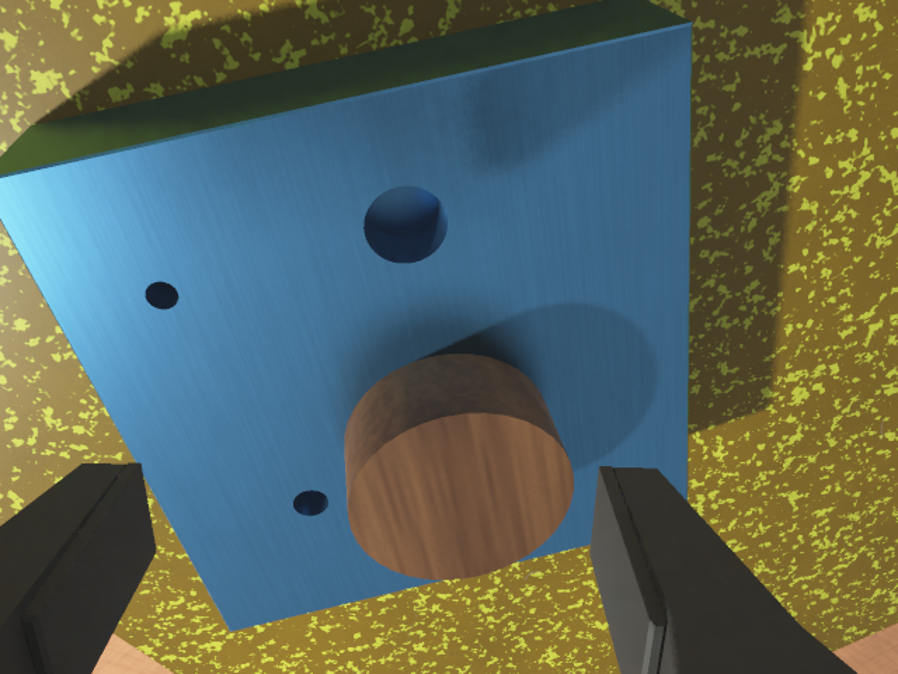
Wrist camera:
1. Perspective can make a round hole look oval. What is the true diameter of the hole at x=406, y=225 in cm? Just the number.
1.7
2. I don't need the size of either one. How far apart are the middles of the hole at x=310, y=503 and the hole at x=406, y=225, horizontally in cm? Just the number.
7.8
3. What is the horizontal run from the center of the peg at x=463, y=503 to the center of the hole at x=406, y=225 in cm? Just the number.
5.8
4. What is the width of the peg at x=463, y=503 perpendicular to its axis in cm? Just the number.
5.0
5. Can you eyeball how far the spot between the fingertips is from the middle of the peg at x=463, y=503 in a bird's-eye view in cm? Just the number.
4.7
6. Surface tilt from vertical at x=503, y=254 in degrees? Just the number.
90
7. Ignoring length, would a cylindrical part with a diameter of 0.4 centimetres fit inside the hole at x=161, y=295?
yes
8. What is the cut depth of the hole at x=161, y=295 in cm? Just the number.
0.9
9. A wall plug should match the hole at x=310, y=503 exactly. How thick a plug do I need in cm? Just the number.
0.9
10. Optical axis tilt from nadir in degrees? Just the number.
34
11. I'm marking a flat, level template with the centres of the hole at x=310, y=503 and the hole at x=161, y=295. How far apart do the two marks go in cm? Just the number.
6.6
